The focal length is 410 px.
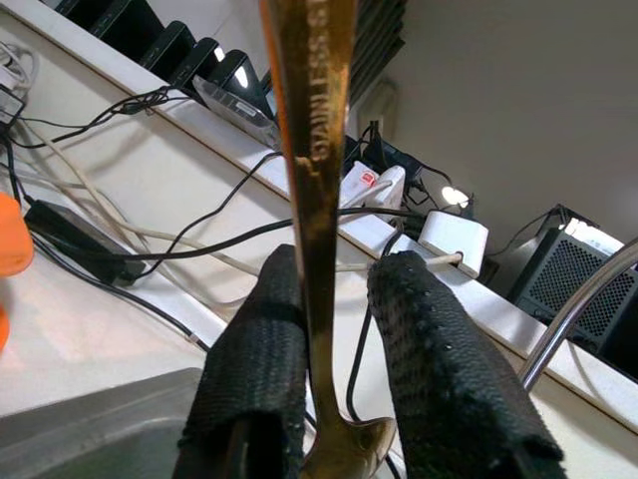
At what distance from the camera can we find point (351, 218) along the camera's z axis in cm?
46.1

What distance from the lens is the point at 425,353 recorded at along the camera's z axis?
63mm

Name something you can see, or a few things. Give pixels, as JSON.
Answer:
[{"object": "gold utensil", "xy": [317, 180]}]

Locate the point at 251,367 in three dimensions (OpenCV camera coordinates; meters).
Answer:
(-0.010, 0.020, 0.061)

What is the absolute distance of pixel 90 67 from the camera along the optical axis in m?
0.58

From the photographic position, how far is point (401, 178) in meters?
0.48

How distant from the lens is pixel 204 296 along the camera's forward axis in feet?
1.63

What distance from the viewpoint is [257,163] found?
492mm

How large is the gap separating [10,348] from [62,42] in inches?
20.30

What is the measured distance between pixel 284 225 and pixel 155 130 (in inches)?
10.66

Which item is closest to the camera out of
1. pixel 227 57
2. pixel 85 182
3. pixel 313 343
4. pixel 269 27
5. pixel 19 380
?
pixel 269 27

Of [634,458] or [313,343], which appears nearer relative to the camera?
[313,343]

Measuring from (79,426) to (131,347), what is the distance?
134mm

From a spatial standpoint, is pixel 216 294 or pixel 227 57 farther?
pixel 227 57

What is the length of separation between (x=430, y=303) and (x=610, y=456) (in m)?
0.49

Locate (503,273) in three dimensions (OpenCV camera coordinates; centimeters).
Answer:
(28.5, 5.8, 61.2)

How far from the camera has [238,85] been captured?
60.1cm

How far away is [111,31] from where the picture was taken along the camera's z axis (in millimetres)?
632
